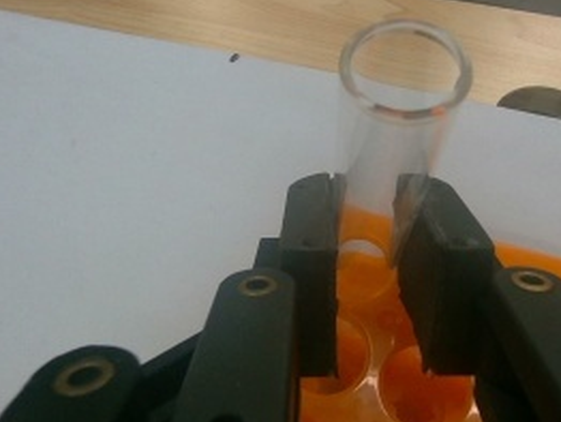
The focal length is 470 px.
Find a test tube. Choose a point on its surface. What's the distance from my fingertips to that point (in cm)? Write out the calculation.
Where the fingertips would meet: pixel (370, 245), depth ≈ 11.2 cm
Test tube: pixel (388, 159), depth ≈ 7.0 cm
Forward = object depth - fingertip depth = 7.0 - 11.2 = -4.2 cm
Right of the fingertips ≈ -0.1 cm
Down from the fingertips ≈ -1.5 cm
Straight-line distance = √(forward² + right² + down²) = √((-4.2)² + (-0.1)² + (-1.5)²) = 4.5 cm
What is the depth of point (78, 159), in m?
0.20
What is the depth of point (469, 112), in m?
0.20
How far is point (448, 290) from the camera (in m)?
0.08
